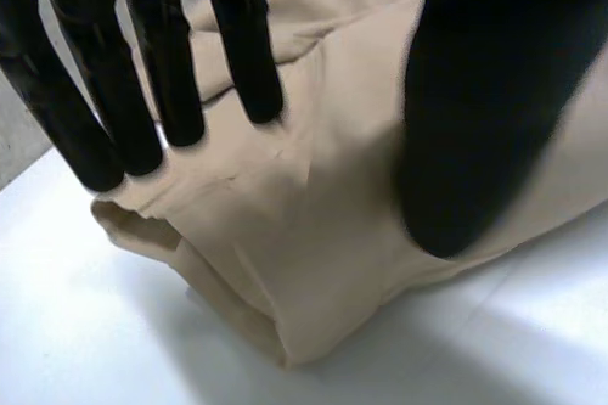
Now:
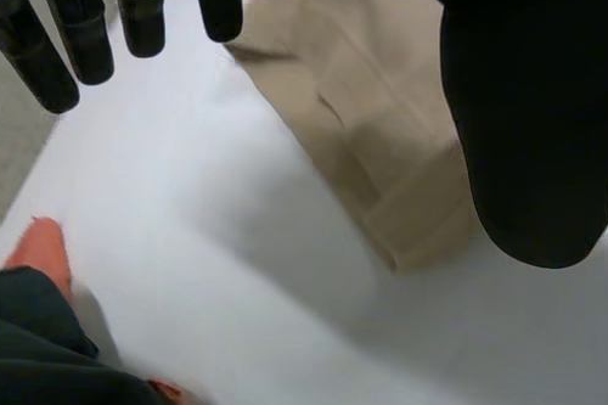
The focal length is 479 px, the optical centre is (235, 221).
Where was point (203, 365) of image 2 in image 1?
out of view
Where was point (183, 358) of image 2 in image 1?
out of view
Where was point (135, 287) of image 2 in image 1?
[7, 340]
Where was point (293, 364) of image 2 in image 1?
out of view
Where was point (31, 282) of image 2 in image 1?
out of view
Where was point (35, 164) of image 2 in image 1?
out of view
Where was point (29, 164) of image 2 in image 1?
out of view
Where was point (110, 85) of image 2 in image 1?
hidden
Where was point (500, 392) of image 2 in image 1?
out of view
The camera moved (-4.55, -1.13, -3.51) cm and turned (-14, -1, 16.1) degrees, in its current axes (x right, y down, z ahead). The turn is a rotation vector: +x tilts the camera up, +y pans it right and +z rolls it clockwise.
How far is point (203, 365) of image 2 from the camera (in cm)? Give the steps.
In image 1: out of view, so can't triangulate
Depth ≈ 25.9 cm
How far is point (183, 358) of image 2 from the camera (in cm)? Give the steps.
In image 1: out of view, so can't triangulate
Depth ≈ 27.1 cm
